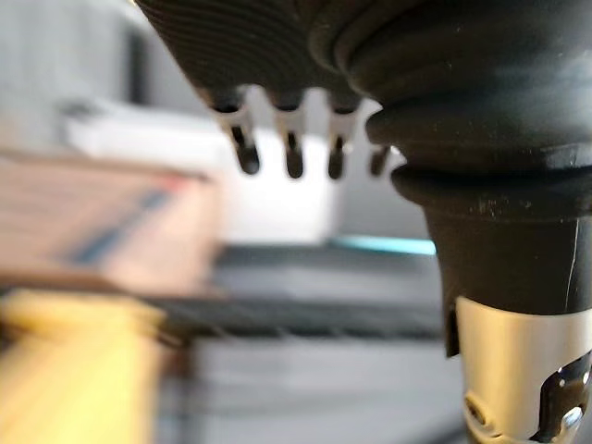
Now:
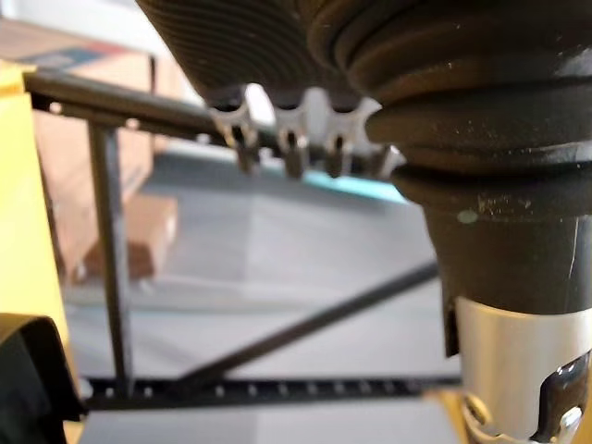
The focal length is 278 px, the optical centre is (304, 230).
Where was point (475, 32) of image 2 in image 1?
on the gripper
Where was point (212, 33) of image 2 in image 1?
on the gripper
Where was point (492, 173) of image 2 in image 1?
on the gripper
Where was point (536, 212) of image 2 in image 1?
on the gripper
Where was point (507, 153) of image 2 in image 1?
on the gripper
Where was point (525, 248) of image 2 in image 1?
on the gripper
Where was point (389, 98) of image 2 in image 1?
on the gripper
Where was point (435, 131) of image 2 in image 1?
on the gripper
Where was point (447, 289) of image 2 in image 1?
on the gripper
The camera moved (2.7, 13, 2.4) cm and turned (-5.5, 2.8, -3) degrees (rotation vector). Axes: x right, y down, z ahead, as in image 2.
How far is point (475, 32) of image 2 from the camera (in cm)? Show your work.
In image 1: it moves with the camera, so can't triangulate
Depth by eye ~ 4.3 cm
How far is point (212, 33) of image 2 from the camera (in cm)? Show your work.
In image 1: it moves with the camera, so can't triangulate
Depth by eye ~ 7.9 cm
